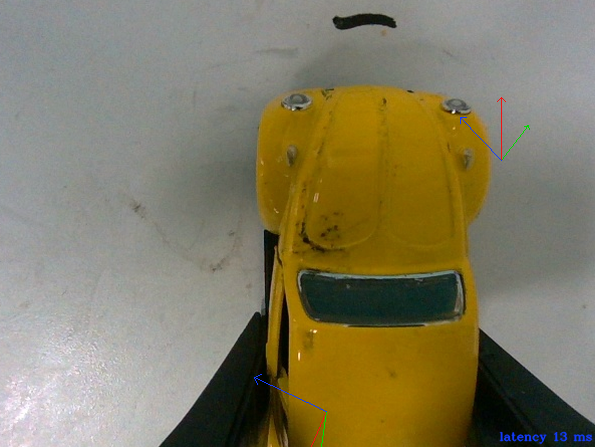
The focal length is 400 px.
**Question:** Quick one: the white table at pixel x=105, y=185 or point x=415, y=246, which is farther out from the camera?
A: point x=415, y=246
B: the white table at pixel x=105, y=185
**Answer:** B

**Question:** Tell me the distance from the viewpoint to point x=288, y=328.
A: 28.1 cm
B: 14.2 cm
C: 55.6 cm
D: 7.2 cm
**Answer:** D

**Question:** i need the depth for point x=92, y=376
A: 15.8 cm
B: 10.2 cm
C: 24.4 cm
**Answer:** B

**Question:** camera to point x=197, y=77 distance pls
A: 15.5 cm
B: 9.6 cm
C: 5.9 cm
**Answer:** B

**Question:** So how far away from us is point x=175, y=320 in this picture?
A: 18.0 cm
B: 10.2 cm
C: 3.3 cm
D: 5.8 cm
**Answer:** B

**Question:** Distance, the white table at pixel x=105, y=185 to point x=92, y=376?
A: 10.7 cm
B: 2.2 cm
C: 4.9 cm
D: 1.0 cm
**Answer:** C

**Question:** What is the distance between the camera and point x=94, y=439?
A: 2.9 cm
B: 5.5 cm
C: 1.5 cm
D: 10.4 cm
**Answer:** D

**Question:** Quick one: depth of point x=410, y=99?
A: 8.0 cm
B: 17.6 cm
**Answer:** A

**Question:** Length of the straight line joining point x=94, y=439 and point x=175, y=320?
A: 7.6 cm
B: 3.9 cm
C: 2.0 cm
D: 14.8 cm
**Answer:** B

